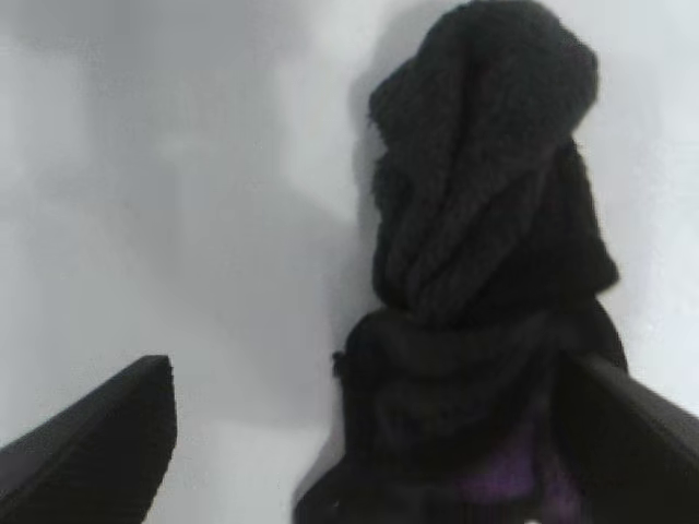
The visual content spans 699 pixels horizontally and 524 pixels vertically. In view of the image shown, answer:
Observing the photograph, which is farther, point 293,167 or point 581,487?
point 293,167

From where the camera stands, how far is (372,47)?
14.3cm

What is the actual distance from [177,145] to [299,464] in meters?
0.099

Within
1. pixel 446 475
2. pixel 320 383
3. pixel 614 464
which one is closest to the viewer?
pixel 614 464

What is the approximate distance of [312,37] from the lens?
0.146m

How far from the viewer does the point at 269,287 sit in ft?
0.525

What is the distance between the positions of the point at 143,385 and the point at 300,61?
9.0 centimetres

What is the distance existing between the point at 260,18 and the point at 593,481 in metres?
0.132

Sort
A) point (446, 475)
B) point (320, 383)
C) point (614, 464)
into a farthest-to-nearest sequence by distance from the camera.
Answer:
point (320, 383)
point (446, 475)
point (614, 464)

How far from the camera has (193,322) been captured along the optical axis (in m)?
0.167

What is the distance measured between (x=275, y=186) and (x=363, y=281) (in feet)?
0.117

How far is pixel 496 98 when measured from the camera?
11.0 cm

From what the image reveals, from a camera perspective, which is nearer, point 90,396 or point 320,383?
point 90,396

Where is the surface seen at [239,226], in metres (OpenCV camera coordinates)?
(-0.032, -0.007, 0.159)

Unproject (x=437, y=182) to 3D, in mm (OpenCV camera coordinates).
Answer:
(17, -14, 116)

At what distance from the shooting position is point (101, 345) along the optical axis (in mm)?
174

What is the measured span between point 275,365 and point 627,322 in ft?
0.311

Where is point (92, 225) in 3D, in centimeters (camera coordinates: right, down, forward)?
(-7.8, -0.7, 16.9)

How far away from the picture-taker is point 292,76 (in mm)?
149

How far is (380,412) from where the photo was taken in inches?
5.37

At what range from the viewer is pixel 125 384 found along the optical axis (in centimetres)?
10.2

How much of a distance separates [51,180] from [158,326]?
0.054m
